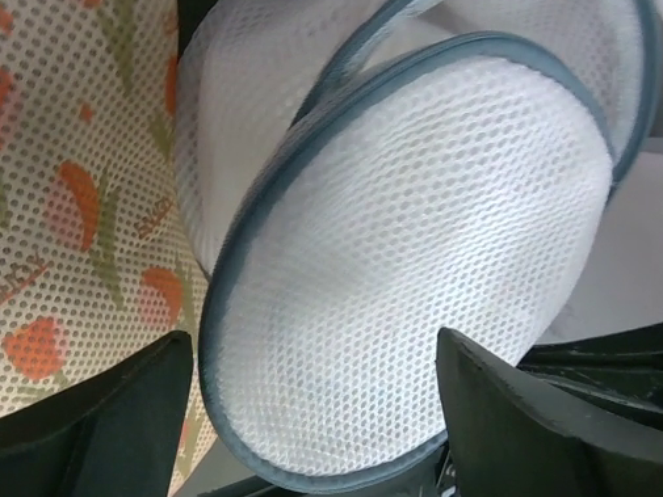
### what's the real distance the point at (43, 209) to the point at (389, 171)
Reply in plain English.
The direct distance between the point at (43, 209) and the point at (389, 171) works out to 10.3 cm.

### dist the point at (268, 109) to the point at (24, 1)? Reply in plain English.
The real-world distance between the point at (268, 109) and the point at (24, 1) is approximately 7.2 cm.

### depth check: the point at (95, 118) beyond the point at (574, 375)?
no

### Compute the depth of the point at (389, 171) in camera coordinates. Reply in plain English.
The picture puts the point at (389, 171) at a depth of 15.0 cm.

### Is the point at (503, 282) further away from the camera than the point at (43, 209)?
yes

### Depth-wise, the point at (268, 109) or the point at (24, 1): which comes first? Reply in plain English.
Of the point at (268, 109) and the point at (24, 1), the camera is closer to the point at (24, 1).

